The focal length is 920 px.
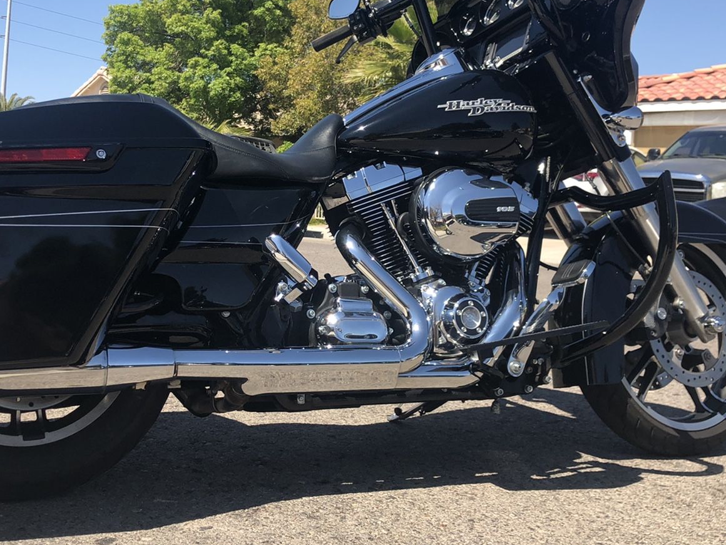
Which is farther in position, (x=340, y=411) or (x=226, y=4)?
(x=226, y=4)

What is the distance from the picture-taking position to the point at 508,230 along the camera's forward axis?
323 cm

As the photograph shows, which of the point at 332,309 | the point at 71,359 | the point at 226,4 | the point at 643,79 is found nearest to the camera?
the point at 71,359

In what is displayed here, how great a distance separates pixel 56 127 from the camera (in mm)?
2547

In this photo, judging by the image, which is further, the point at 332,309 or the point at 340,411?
the point at 340,411

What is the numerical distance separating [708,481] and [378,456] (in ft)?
3.98

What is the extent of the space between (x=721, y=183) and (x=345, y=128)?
372 inches

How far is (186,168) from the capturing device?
2.65m

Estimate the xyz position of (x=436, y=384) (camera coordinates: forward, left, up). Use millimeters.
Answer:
(3057, -238, -365)

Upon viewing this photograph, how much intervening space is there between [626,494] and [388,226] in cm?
126

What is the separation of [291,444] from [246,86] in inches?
1234

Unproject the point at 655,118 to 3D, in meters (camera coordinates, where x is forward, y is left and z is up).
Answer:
(20.76, -6.51, 3.44)

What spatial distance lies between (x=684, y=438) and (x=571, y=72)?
4.91ft

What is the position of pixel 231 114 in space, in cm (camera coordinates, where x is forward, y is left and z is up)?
(3414, 497, 599)

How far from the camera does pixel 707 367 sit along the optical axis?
390 centimetres

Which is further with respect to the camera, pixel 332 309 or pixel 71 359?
pixel 332 309

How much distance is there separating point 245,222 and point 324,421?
4.65 feet

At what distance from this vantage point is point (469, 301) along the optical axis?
314 cm

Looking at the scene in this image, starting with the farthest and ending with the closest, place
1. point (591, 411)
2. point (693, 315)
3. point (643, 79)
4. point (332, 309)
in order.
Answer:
point (643, 79) > point (591, 411) > point (693, 315) > point (332, 309)

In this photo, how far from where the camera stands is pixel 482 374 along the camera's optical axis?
10.4 ft

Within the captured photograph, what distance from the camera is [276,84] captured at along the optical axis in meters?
28.5

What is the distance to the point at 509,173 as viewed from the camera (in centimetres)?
339

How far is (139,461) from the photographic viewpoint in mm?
3314
